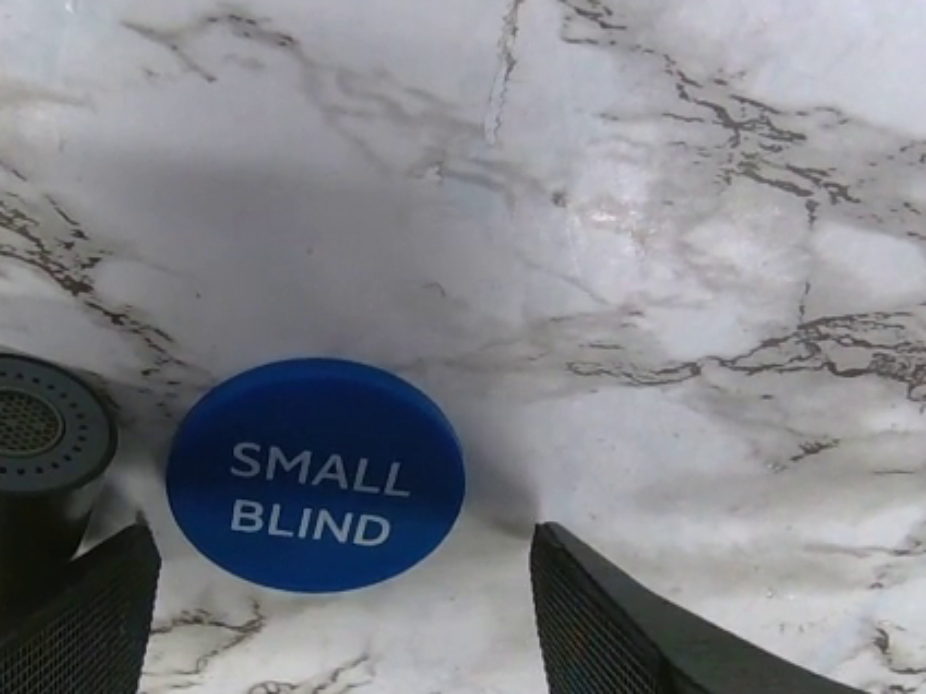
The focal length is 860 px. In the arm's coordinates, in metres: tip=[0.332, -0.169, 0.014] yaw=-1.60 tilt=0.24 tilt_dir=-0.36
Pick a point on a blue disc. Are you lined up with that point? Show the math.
Blue disc: at (317, 470)
Spot straight below the gripper: (342, 539)
Gap right in the image ~ -0.004 m
Gap up in the image ~ 0.018 m
Image right, in the arm's axes = (cos(yaw), sin(yaw)) = (cos(-1.60), sin(-1.60)) = (-0.029, -1.000)
Image up, in the arm's axes = (-sin(yaw), cos(yaw)) = (1.000, -0.029)
Move = gap right * image right + gap up * image up = -0.004 * (-0.029, -1.000) + 0.018 * (1.000, -0.029) = (0.018, 0.003) m
Target = tip + move = (0.332, -0.169) + (0.018, 0.003) = (0.350, -0.166) m
Distance to move = sqrt(0.018**2 + 0.003**2) = 0.018 m
Lined up (within 0.02 m)? 0.018 < 0.02, so yes
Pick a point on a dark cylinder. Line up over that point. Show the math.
Dark cylinder: at (7, 444)
Spot straight below the gripper: (342, 539)
Gap right in the image ~ -0.044 m
Gap up in the image ~ 0.035 m
Image right, in the arm's axes = (cos(yaw), sin(yaw)) = (cos(-1.60), sin(-1.60)) = (-0.029, -1.000)
Image up, in the arm's axes = (-sin(yaw), cos(yaw)) = (1.000, -0.029)
Move = gap right * image right + gap up * image up = -0.044 * (-0.029, -1.000) + 0.035 * (1.000, -0.029) = (0.036, 0.043) m
Target = tip + move = (0.332, -0.169) + (0.036, 0.043) = (0.368, -0.126) m
Distance to move = sqrt(0.036**2 + 0.043**2) = 0.056 m
Lined up before the move (within 0.02 m)? 0.056 >= 0.02, so no
